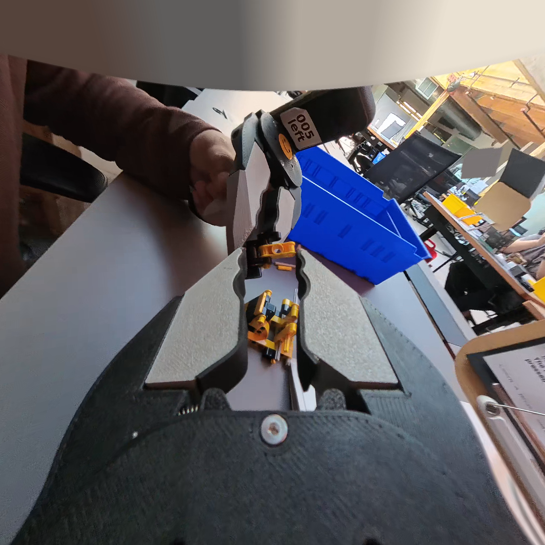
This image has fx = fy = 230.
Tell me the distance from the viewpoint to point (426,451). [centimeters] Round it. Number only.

5

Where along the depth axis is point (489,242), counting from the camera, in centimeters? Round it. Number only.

168

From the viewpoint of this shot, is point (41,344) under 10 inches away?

yes

